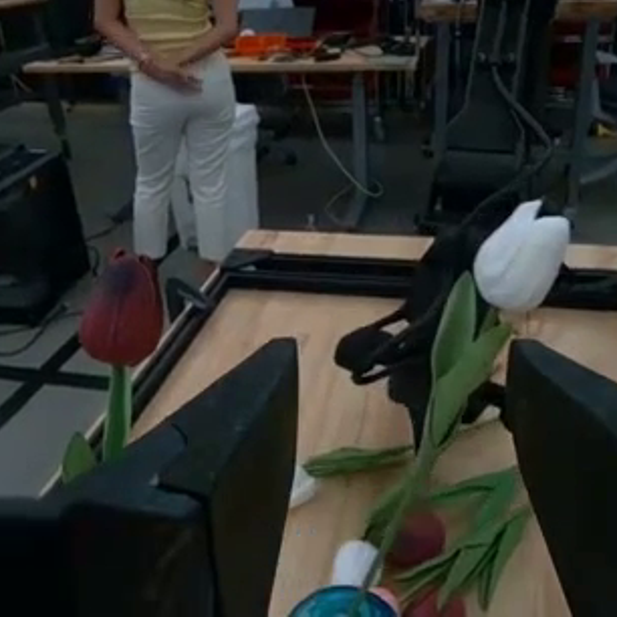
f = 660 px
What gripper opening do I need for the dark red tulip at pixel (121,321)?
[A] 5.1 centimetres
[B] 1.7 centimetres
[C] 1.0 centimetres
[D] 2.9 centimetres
[D]
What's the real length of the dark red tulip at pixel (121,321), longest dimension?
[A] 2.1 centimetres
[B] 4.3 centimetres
[B]
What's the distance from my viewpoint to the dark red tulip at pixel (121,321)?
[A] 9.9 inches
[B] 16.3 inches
[A]
